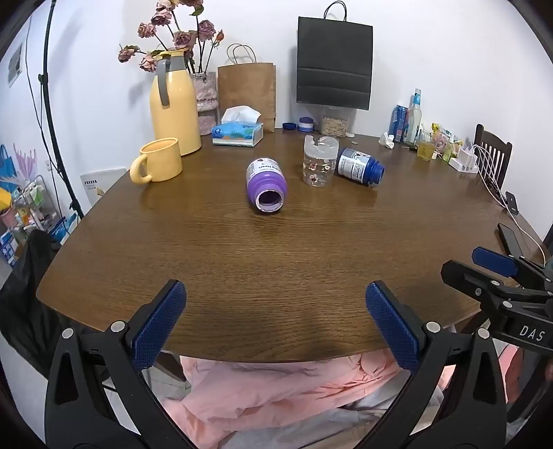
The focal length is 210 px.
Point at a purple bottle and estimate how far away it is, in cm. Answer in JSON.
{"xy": [266, 188], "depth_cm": 30.3}
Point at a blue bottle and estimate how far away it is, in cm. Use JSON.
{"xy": [360, 167], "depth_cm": 39.9}
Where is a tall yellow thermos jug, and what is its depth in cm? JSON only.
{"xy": [175, 104], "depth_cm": 44.8}
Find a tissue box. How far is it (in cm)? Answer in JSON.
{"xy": [237, 133], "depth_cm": 56.7}
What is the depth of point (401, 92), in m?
0.669
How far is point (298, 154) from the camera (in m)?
0.554
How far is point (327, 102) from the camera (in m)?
0.620
